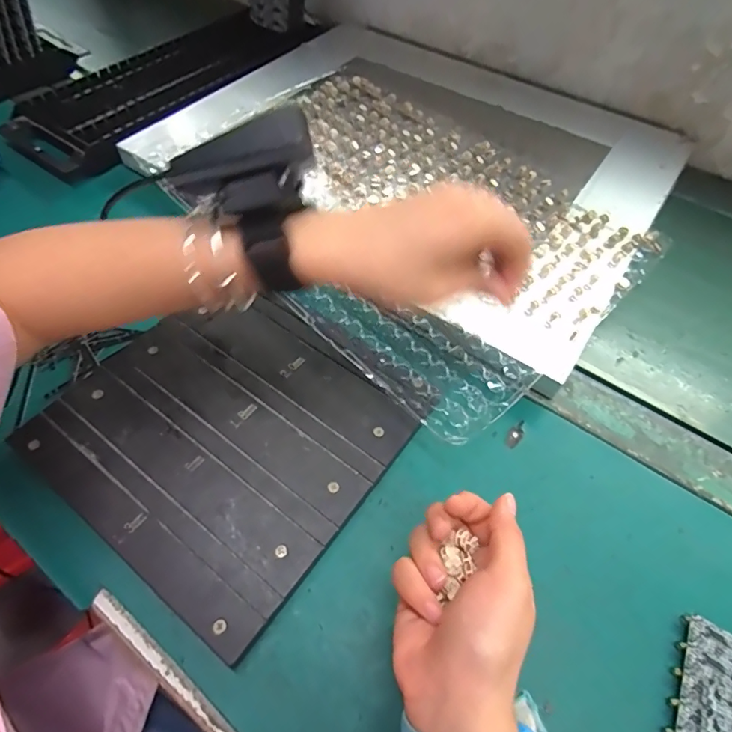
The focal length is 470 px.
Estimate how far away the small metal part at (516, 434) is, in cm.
36.1
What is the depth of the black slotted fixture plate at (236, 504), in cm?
34.8
